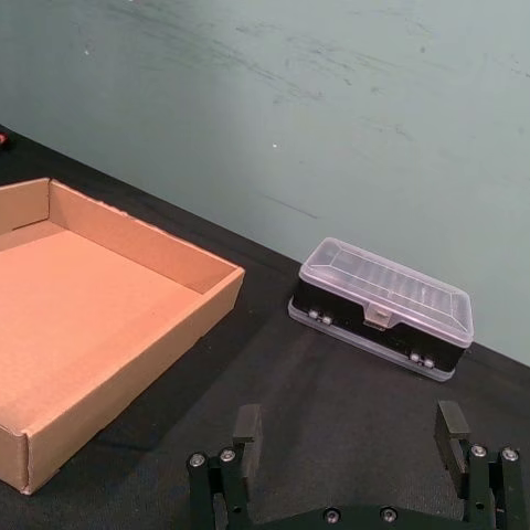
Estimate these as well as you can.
What would the case at (384, 304) measure tip to tip?
=> 6.0 in
Measure the straight-line distance from the box at (129, 366) to the case at (384, 304).
=> 8.0 in
